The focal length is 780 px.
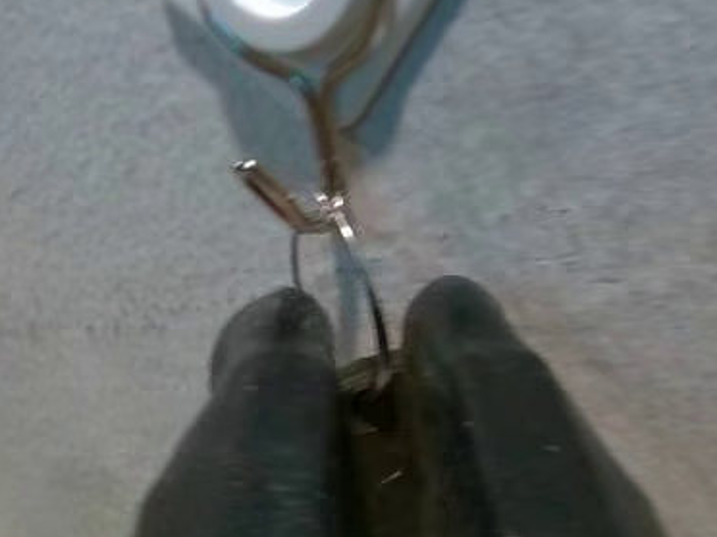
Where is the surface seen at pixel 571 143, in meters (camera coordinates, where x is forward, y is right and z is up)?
(0.102, 0.027, 0.016)

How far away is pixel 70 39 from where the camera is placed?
13.9 cm

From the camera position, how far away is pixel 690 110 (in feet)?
0.31

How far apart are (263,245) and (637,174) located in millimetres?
63

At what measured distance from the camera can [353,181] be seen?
120mm

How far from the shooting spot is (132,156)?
0.14 m

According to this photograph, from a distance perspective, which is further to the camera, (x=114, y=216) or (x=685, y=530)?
(x=114, y=216)

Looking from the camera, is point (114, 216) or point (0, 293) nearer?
point (114, 216)

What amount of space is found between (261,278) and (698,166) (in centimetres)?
7.3

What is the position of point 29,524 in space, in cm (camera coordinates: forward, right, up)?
(22.7, -9.9, -7.7)

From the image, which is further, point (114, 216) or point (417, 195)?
point (114, 216)

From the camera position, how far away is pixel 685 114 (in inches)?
3.71

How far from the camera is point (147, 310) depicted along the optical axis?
0.16 metres

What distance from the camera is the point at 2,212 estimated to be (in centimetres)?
17.0

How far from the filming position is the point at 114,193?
14.9cm

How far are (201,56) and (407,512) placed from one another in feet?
0.25

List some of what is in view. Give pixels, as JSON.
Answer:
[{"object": "keys", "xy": [369, 480]}]

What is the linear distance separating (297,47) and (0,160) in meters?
0.09
